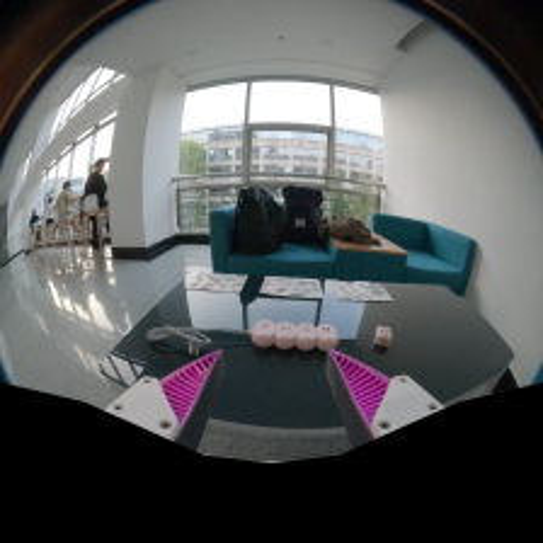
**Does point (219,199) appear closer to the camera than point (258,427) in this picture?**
No

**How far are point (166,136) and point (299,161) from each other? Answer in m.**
2.13 m

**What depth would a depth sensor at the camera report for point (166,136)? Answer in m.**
2.45 m

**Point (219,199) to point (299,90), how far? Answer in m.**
2.32 m

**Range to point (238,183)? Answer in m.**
3.10 m

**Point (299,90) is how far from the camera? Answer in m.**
2.45 m

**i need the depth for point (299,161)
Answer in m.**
2.95 m

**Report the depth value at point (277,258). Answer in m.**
1.18 m

